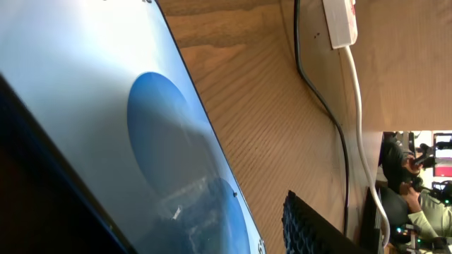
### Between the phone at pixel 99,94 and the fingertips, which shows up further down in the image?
In the image, the fingertips appear further down.

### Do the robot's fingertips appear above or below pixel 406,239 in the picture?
The robot's fingertips appear above pixel 406,239 in the picture.

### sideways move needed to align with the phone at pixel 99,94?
Centering the tool tip on the phone at pixel 99,94 calls for a sideways translation of 4.0 centimeters to the left.

